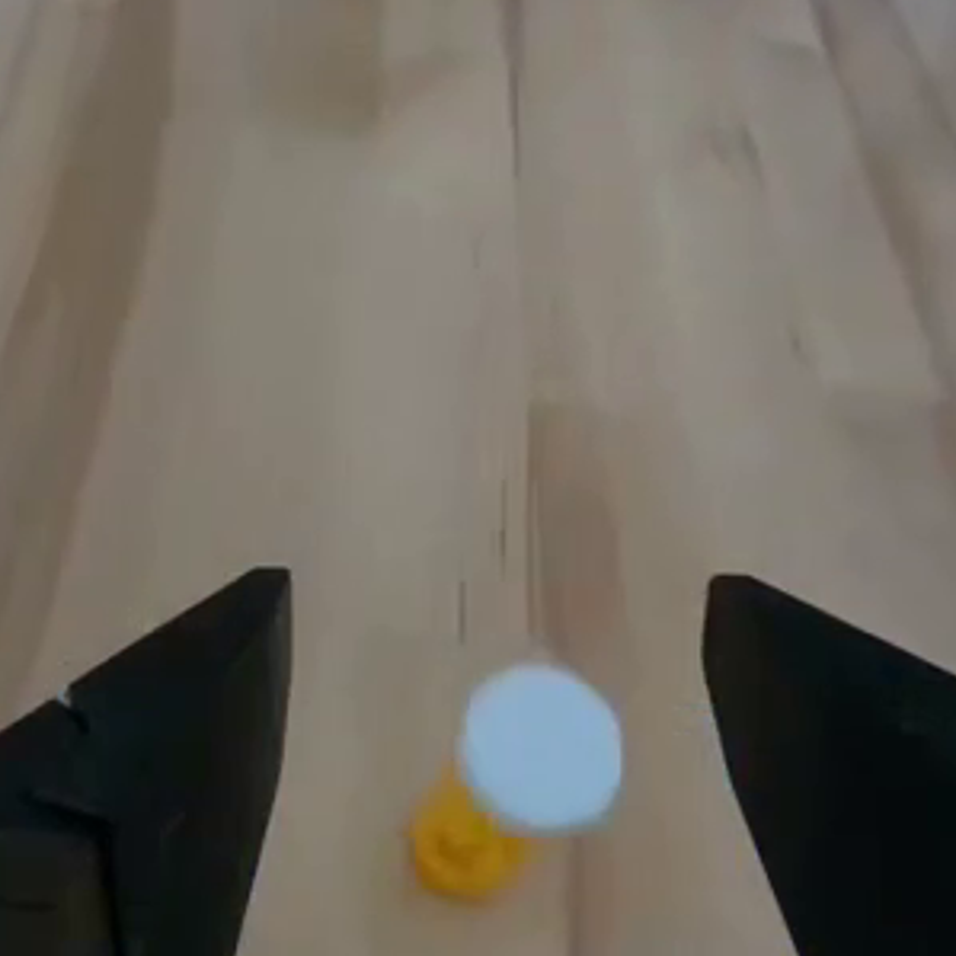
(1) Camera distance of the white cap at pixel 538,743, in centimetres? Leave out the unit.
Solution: 16.6
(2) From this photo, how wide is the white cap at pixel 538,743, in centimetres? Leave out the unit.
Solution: 2.7
